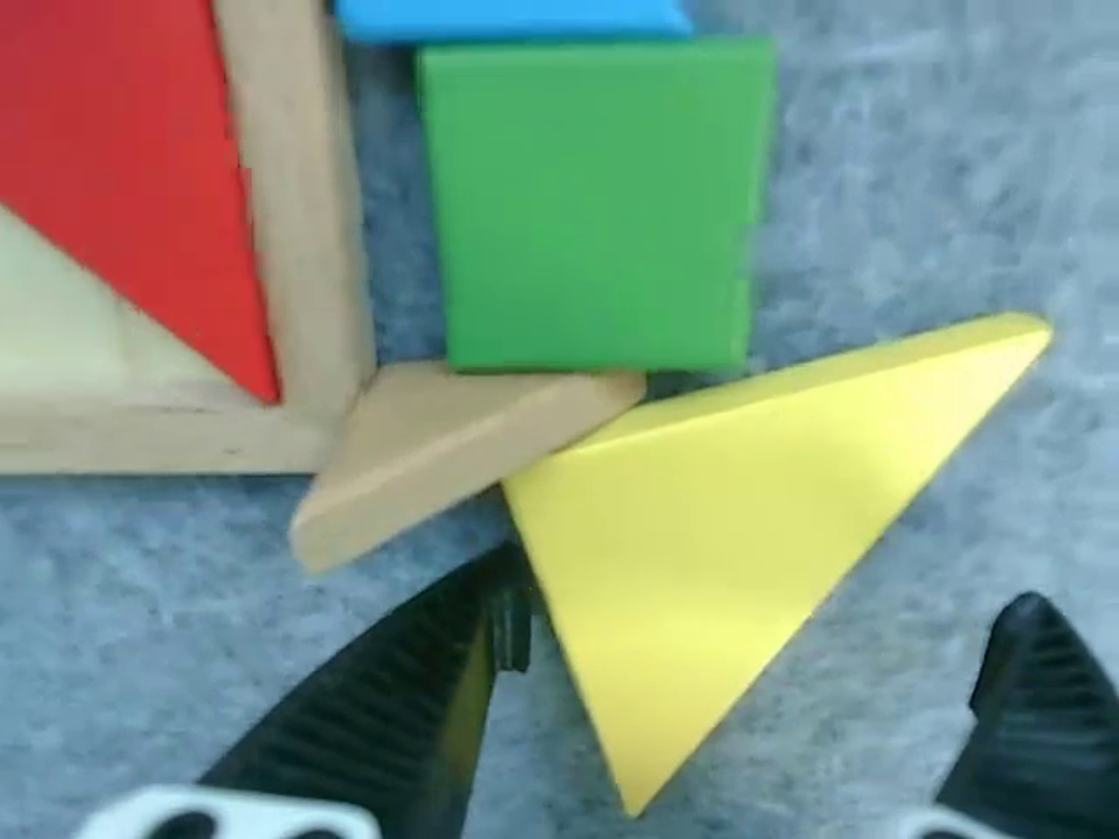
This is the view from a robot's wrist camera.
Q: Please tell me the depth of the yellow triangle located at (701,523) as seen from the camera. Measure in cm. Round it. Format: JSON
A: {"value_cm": 10}
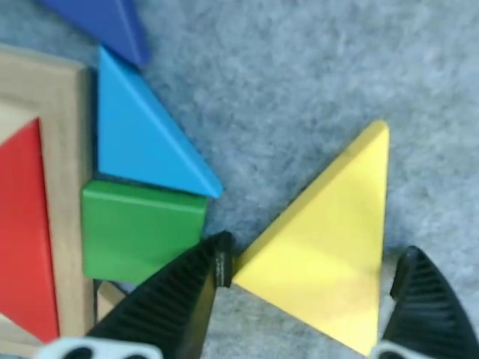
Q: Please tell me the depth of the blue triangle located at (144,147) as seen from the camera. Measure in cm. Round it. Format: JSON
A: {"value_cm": 9}
